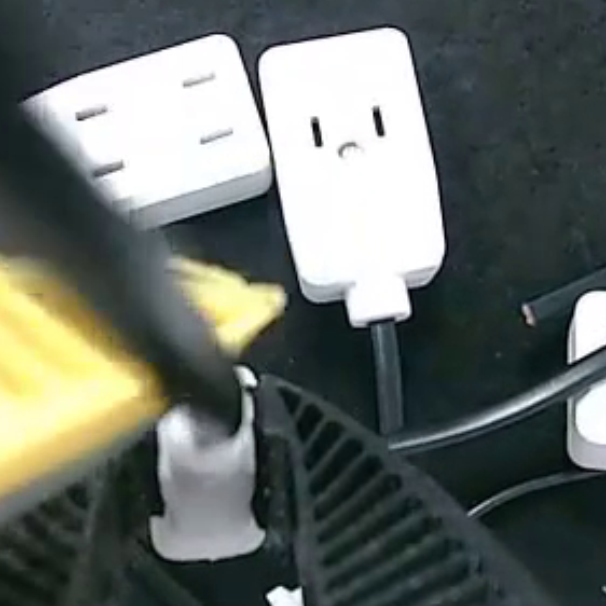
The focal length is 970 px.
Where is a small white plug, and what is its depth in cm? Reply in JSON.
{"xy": [205, 471], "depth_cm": 12.4}
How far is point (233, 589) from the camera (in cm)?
18.2
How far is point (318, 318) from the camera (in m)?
0.192
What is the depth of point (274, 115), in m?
0.180
